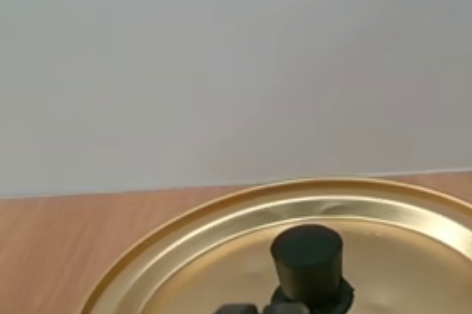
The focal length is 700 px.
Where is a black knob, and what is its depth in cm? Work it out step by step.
Location: (308, 251)
Opposite edges: (277, 276), (342, 274)
Apparent size = √((342 - 277)² + (276 - 274)²) = 65 px
Real size ≈ 2.1 cm
Distance from the camera = focal length × real size / apparent size = 700 × 2.1 / 65 = 22.6 cm
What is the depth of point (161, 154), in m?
0.433
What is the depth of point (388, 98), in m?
0.422
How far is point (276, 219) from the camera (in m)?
0.297
